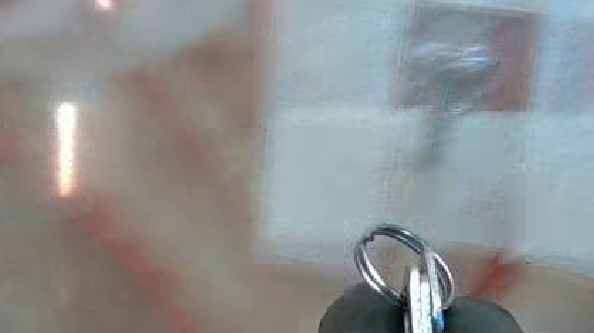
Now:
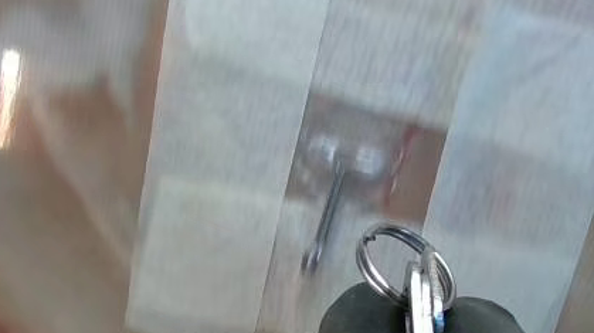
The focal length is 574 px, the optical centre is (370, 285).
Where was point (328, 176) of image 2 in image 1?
[434, 81]
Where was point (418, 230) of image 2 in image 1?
[523, 118]
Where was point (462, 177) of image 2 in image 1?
[560, 59]
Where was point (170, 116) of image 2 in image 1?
[283, 50]
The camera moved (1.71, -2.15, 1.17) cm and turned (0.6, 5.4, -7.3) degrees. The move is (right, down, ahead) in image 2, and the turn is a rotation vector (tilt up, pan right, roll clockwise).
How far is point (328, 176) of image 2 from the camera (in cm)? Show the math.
Same point in image 1: (434, 81)
Lens distortion: small
Corrected for the turn = (434, 81) rotated by (-0.6, -5.4, 7.3) degrees = (404, 96)
Disparity in y = 96 - 176 = -80 px
Pixels from centre = 96 - 285 = -189 px
Depth = (focal length * move down - pixels from centre * move ahead) / disparity = (574 * (-2.15) - (-189) * 1.17) / (-80) = (-1234.1 - (-221.13)) / (-80) = -1012.97 / (-80) = 12.7 cm
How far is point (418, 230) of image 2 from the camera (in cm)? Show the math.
Same point in image 1: (523, 118)
Lens distortion: small
Corrected for the turn = (523, 118) rotated by (-0.6, -5.4, 7.3) degrees = (485, 145)
Disparity in y = 145 - 230 = -85 px
Pixels from centre = 145 - 285 = -140 px
Depth = (focal length * move down - pixels from centre * move ahead) / disparity = (574 * (-2.15) - (-140) * 1.17) / (-85) = (-1234.1 - (-163.8)) / (-85) = -1070.3 / (-85) = 12.6 cm
